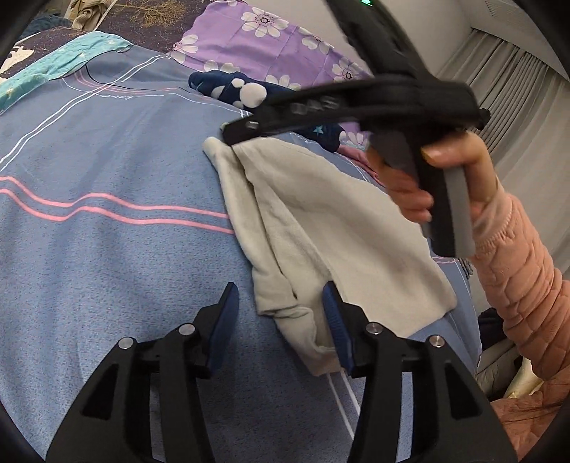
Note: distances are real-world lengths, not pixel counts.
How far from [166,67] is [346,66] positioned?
1.07 meters

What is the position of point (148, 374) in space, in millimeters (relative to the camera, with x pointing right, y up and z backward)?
(-53, -57, -61)

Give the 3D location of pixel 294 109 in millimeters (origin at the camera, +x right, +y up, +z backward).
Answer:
(6, 63, -101)

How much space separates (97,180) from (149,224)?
67 mm

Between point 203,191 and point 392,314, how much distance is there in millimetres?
205

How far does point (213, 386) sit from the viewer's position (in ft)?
0.27

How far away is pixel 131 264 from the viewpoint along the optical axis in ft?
0.34

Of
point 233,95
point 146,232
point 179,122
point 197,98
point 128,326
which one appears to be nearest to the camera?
point 128,326

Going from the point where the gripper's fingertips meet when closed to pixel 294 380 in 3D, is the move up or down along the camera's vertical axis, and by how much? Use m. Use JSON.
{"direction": "down", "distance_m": 0.050}

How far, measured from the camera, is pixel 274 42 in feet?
2.66

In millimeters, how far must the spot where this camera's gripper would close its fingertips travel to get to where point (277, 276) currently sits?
8

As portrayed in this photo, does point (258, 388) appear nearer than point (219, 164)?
Yes

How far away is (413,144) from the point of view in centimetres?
11.3

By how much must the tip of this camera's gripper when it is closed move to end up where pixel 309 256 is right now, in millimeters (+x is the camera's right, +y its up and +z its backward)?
(18, 19, -10)

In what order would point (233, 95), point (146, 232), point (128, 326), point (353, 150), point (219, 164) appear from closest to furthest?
point (128, 326), point (146, 232), point (219, 164), point (233, 95), point (353, 150)

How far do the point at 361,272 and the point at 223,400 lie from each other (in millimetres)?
162

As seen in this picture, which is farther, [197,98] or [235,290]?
[197,98]

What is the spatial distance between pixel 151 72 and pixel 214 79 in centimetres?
19.0

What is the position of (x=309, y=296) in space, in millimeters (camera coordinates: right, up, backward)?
(16, -39, -126)

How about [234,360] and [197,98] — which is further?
[197,98]

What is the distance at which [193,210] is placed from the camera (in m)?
0.15

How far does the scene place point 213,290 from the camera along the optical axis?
0.396ft

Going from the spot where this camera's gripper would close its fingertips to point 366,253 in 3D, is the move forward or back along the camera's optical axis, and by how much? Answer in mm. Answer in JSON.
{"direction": "forward", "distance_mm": 94}

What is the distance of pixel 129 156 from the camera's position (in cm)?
15.4

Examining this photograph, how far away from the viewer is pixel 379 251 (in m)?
0.24

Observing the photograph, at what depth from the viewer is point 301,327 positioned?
115 millimetres

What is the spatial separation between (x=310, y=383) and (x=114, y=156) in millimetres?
235
